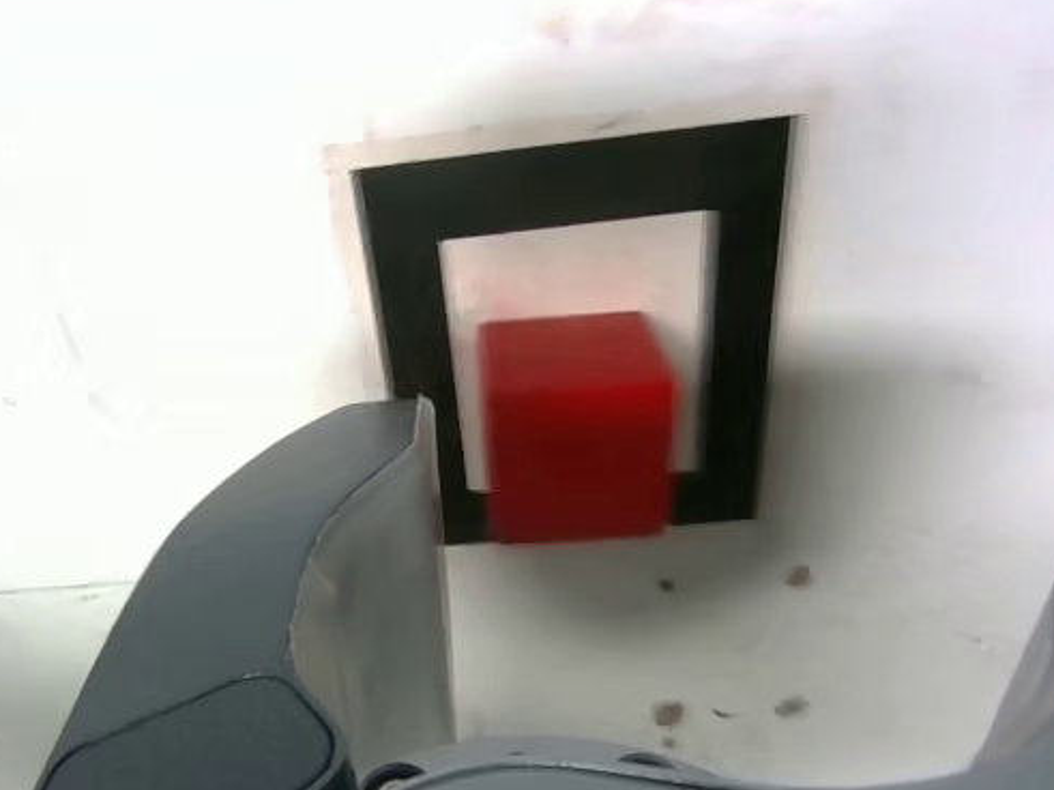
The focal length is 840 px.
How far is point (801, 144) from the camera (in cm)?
18.2
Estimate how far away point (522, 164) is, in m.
0.185
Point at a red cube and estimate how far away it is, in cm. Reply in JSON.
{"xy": [582, 389], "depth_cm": 17.2}
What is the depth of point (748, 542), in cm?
23.9
